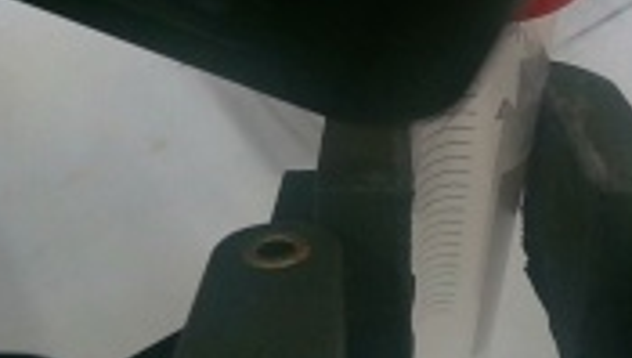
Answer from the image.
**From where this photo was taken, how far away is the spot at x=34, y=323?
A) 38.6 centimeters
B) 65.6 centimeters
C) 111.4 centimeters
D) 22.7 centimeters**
D) 22.7 centimeters

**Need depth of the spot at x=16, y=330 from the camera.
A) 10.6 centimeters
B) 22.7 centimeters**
B) 22.7 centimeters

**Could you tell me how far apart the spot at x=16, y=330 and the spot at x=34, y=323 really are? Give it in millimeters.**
5 millimeters

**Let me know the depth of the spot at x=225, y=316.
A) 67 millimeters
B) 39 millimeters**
A) 67 millimeters

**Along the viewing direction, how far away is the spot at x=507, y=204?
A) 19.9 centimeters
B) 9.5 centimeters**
B) 9.5 centimeters

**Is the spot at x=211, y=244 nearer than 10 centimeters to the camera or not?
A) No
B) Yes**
A) No

